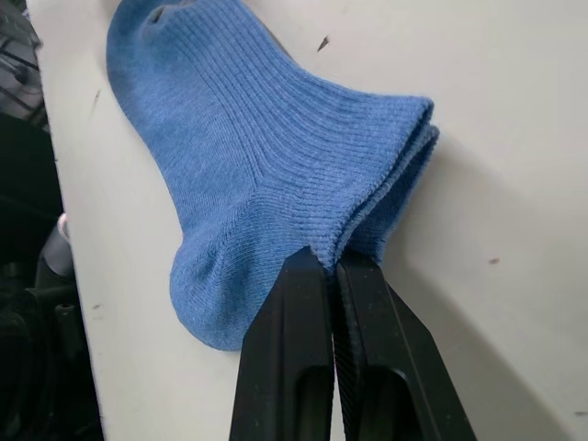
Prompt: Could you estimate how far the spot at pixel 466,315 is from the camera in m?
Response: approximately 0.096 m

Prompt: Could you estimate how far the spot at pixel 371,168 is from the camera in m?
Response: approximately 0.093 m

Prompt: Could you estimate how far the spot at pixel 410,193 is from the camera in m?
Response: approximately 0.096 m

